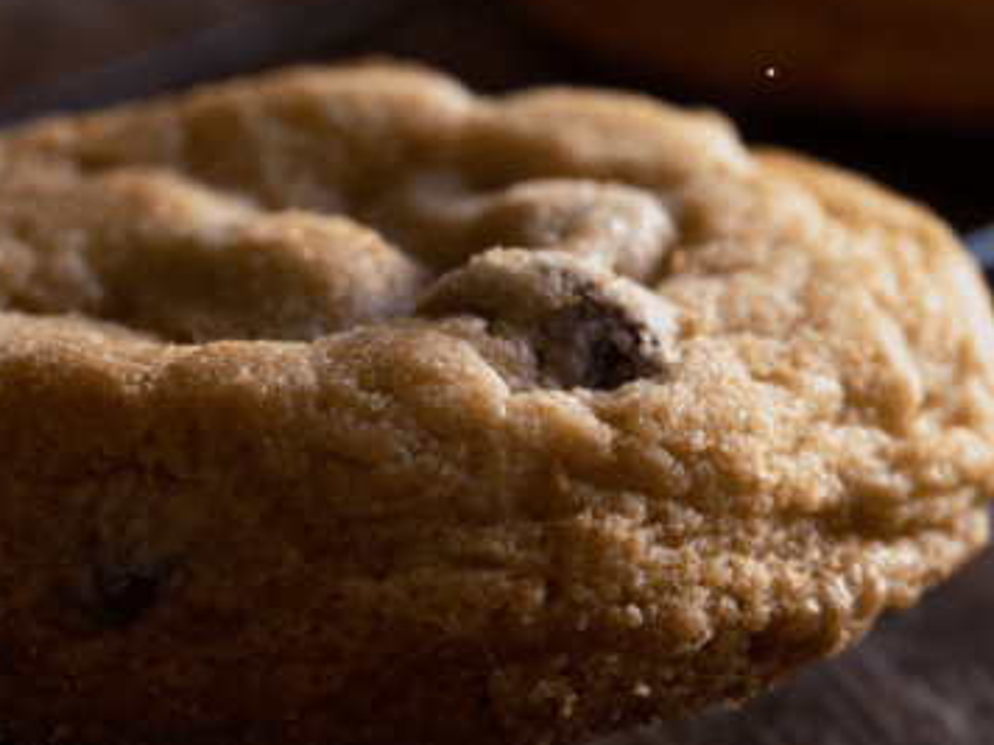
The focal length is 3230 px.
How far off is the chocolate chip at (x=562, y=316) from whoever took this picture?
About 15.9 centimeters.
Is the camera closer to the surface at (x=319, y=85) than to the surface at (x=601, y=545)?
no
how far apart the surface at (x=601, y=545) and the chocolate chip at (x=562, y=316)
roughly 1.2 centimeters
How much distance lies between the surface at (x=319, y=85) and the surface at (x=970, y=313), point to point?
roughly 3.9 centimeters
